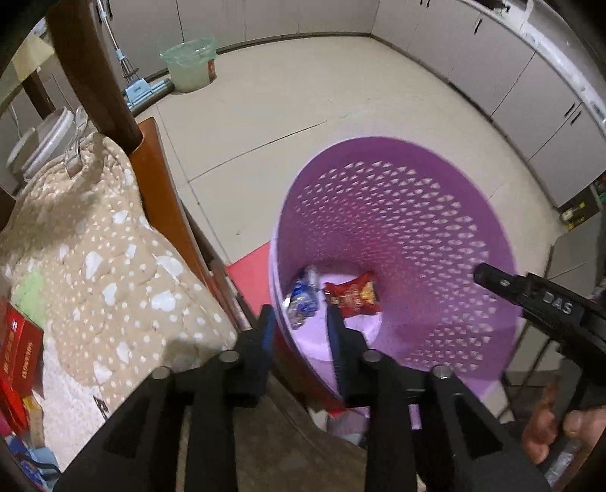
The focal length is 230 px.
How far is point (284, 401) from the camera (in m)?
0.09
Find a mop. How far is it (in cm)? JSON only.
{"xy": [136, 89], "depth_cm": 64.9}
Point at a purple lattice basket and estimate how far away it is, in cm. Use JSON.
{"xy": [417, 212], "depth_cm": 23.0}
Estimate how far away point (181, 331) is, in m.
0.09
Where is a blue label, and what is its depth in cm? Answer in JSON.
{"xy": [303, 299], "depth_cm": 32.3}
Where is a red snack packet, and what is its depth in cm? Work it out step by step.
Location: (354, 297)
Edges: (349, 280), (356, 315)
Span in pixels = sqrt((356 - 349)^2 + (315 - 280)^2) = 36 px
Physical span: about 5.6 cm
Depth = focal length * physical span / span in pixels = 230 * 5.6 / 36 = 35.8 cm
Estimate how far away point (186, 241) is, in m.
0.12
